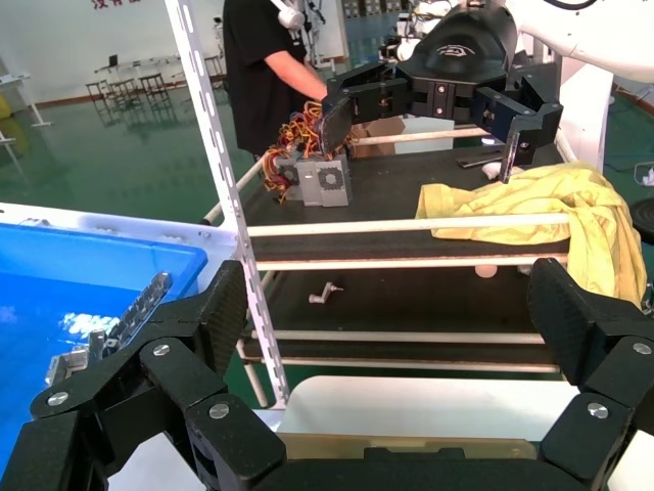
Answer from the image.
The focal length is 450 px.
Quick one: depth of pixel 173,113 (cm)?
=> Close to 614.3 cm.
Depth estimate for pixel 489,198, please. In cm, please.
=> Looks like 113.9 cm.
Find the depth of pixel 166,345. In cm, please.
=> Looks like 11.1 cm.
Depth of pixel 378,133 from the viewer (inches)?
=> Depth: 70.1 in.
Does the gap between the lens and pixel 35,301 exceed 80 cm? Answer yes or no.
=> no
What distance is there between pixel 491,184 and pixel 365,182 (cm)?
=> I get 44.2 cm.
